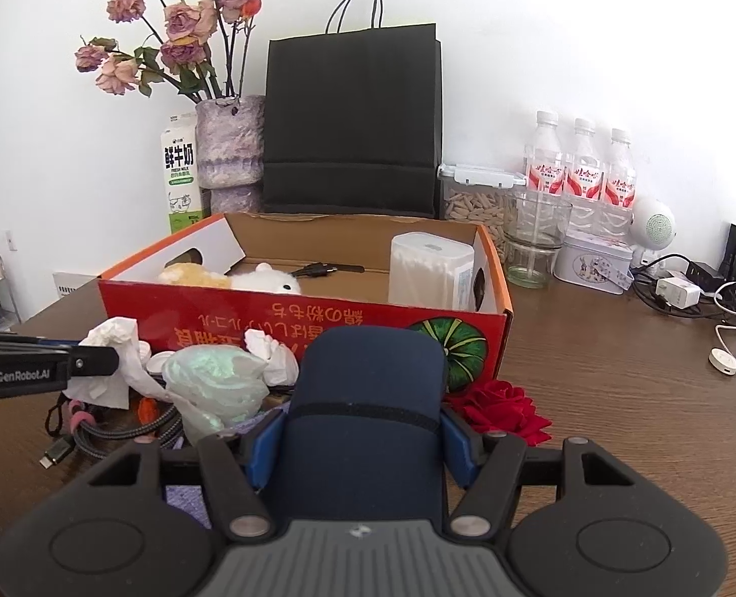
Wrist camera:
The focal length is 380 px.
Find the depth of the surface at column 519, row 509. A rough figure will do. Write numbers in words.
Sixteen centimetres
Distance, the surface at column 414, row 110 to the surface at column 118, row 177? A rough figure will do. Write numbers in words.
Seventy-four centimetres
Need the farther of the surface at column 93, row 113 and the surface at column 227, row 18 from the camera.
The surface at column 93, row 113
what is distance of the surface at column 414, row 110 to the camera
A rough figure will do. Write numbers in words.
Forty-four centimetres
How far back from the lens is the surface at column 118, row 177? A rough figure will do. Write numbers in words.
Seventy-four centimetres
